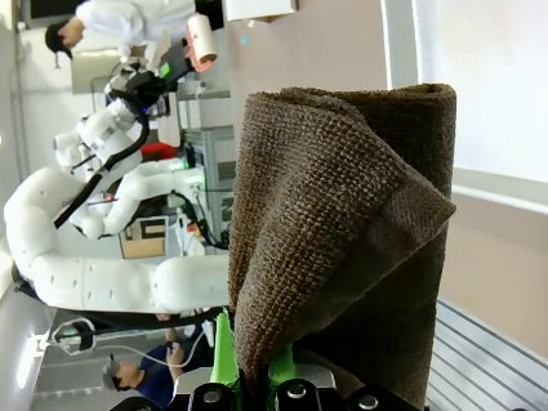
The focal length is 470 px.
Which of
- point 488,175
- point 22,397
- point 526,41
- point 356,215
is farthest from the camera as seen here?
point 22,397

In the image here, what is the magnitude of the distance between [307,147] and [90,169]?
1203 millimetres

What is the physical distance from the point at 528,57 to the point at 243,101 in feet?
2.641

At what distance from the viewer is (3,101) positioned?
4.799m

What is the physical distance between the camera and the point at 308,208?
0.351ft

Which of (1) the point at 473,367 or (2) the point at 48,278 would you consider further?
(2) the point at 48,278

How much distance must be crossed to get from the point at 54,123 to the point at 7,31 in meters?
1.398

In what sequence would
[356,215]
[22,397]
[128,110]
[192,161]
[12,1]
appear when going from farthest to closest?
1. [12,1]
2. [22,397]
3. [192,161]
4. [128,110]
5. [356,215]

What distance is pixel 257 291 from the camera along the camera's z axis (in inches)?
4.54

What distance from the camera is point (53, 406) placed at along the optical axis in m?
3.911

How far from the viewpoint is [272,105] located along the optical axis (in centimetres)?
11.7

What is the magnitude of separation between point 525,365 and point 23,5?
672.7 cm

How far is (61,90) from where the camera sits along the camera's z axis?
5.666 m

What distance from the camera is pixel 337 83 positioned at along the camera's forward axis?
589 mm

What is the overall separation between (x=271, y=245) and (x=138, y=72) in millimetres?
1126

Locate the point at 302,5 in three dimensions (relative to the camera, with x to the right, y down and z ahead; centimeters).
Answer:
(4.5, -29.3, 65.1)

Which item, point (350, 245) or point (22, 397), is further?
point (22, 397)

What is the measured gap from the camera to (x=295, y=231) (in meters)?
0.109

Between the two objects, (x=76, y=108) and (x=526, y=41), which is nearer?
(x=526, y=41)

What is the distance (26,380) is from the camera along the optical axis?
402.9 centimetres

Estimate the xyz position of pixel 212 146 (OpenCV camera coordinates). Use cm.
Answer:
(-32.0, -30.9, 242.9)

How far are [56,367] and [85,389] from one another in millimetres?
588

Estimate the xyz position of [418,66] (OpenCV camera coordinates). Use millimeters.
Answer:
(136, -129, 414)
